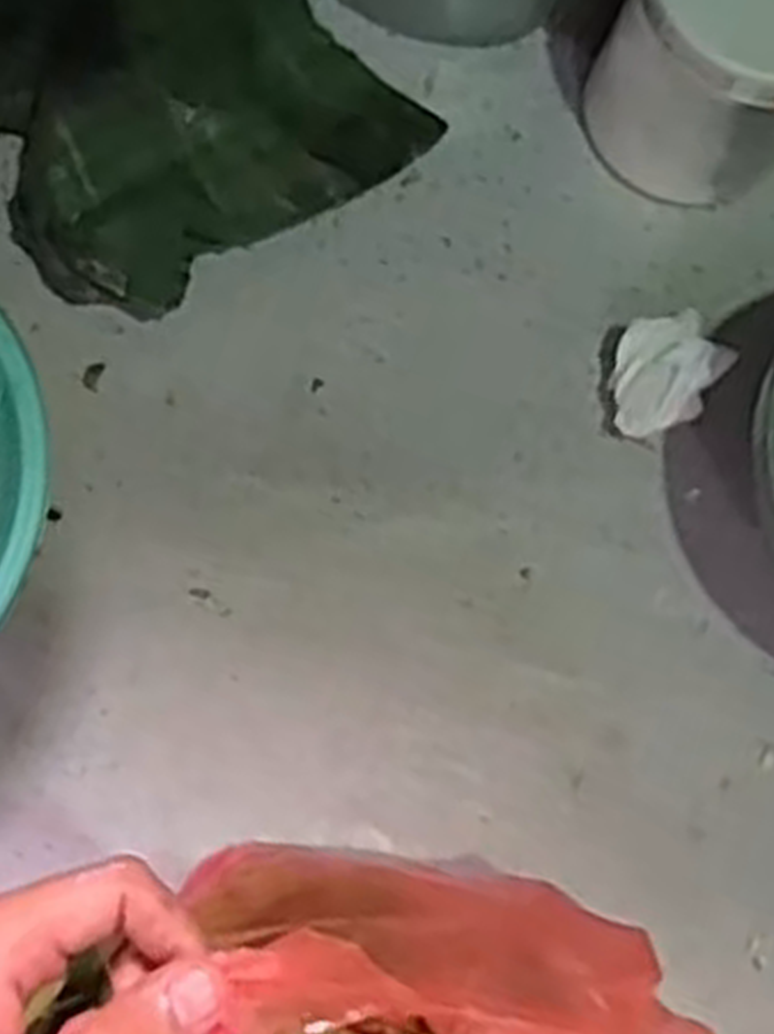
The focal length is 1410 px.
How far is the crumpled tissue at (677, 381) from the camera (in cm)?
55.2
